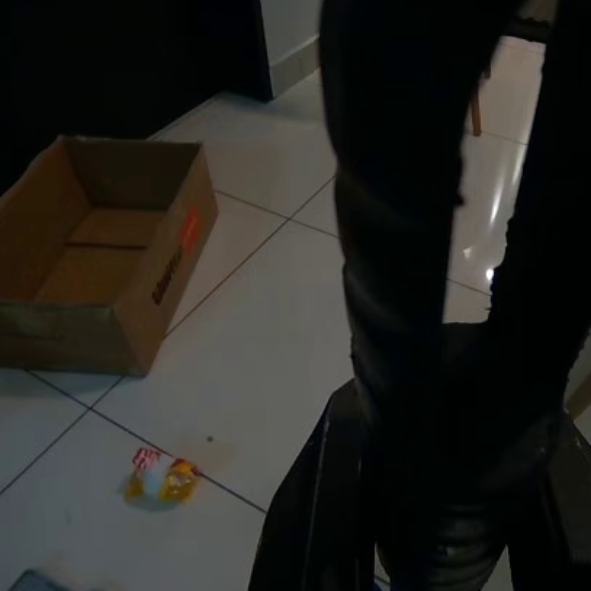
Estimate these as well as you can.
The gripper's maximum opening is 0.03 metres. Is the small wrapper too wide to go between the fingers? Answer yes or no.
Yes.
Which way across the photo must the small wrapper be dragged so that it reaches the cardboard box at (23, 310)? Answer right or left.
left
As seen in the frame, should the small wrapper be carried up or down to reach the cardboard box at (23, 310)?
up
